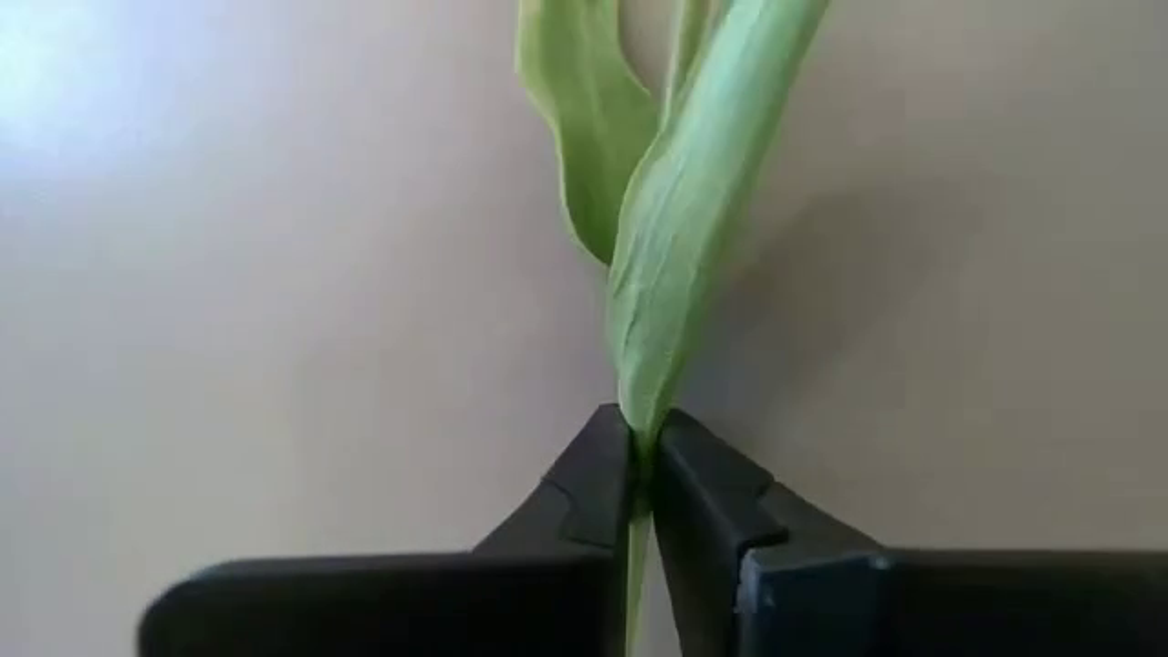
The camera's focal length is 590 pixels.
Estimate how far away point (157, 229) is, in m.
0.149
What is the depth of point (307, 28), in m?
0.126
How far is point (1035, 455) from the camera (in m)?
0.086
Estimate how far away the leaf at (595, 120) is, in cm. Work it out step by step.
Real size ≈ 1.7 cm
Edges: (553, 135), (654, 101)
Size in the image = √((654 − 553)² + (135 − 101)²) = 107 px
Depth = focal length × real size ÷ size in the image = 590 × 1.7 ÷ 107 = 9.4 cm
